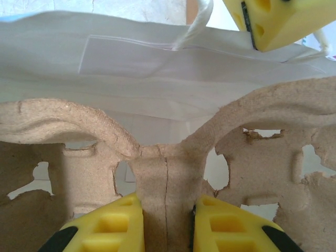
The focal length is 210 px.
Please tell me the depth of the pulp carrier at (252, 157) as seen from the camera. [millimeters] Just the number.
101

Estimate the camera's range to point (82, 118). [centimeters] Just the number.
6.8

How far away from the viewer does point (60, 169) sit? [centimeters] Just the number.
10.3

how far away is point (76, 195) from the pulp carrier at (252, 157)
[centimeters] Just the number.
9.1

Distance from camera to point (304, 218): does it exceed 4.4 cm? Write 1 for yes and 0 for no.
1

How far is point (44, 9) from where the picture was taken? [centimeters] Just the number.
28.2

